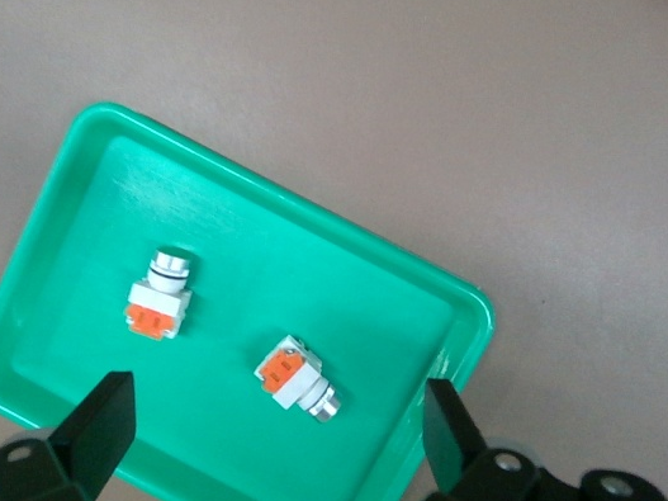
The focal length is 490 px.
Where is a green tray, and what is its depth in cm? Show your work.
Location: (270, 197)
Edges: (147, 493), (298, 197)
Span in pixels = √((298 - 147)² + (493 - 197)²) = 332 px
Physical span ≈ 25.2 cm
Depth = focal length × physical span / span in pixels = 490 × 25.2 / 332 = 37.2 cm
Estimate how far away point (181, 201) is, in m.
0.374
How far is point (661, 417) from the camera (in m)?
0.368
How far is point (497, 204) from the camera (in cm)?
36.2
